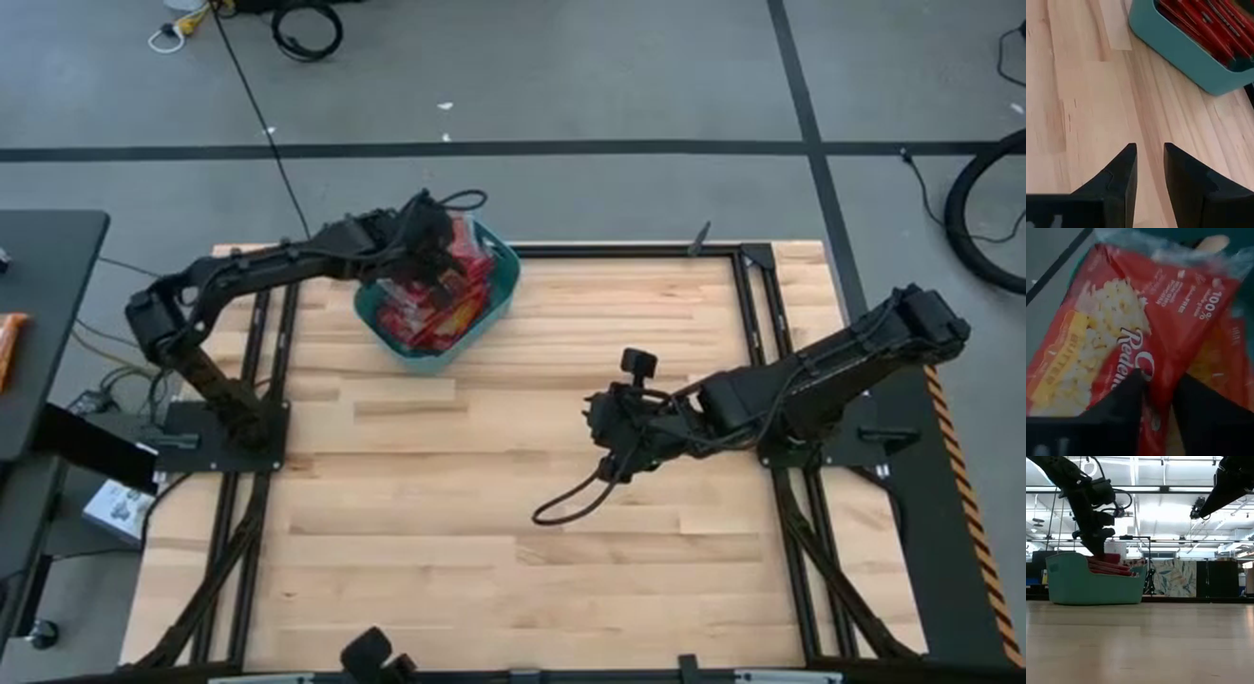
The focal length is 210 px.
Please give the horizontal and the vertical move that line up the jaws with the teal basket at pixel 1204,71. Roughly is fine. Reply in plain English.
The horizontal and vertical correction to target the teal basket at pixel 1204,71 is 4 in to the right and 0 in up.
